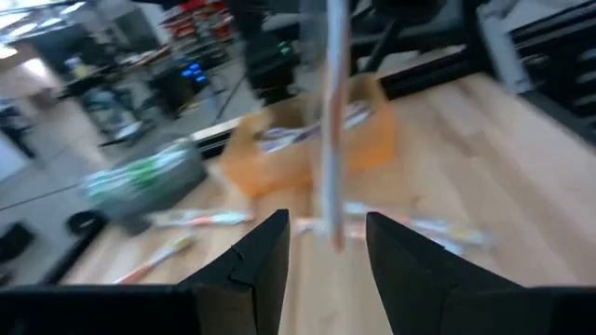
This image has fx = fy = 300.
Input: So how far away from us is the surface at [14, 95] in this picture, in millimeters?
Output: It's 4094 mm away.
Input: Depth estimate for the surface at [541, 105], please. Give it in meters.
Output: Maybe 0.386 m.
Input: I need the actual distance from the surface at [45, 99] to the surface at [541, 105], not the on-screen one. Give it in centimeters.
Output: roughly 549.9 cm
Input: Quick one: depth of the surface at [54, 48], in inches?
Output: Roughly 129.9 in from the viewpoint.
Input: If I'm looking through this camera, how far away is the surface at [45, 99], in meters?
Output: It's about 4.170 m away.
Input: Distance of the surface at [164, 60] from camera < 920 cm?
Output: yep
